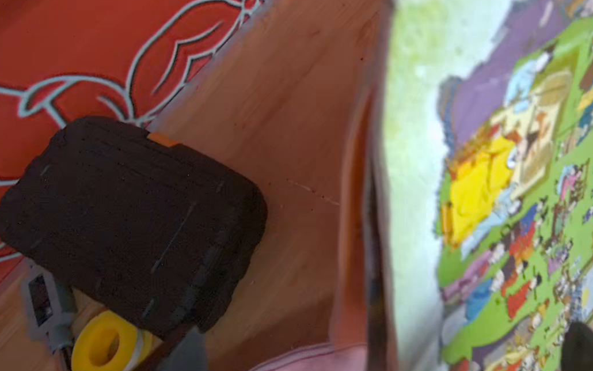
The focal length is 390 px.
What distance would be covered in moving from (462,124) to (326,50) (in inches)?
17.21

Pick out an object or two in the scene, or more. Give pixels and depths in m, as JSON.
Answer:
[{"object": "book", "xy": [536, 179], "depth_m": 0.112}, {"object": "yellow tape roll", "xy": [105, 349], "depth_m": 0.416}, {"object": "black case", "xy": [130, 214], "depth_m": 0.405}]

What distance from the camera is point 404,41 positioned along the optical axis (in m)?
0.06

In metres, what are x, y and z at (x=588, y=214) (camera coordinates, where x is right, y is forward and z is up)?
(0.127, 0.151, -0.013)

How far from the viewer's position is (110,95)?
0.51m

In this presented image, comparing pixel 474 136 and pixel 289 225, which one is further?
pixel 289 225

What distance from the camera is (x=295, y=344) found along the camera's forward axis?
1.240ft

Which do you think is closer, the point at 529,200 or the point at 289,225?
the point at 529,200

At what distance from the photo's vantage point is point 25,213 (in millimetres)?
448

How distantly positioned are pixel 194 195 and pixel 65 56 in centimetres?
20.9

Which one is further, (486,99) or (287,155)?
(287,155)

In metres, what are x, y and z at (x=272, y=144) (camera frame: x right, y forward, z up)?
(-0.024, 0.463, 0.046)

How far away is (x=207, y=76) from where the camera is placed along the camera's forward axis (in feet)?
1.76

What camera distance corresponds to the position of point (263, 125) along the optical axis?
477mm

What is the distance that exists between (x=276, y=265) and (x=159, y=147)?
6.30 inches

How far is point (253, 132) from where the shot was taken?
47.9 centimetres

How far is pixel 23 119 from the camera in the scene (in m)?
0.46

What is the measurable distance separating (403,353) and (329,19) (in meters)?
0.48
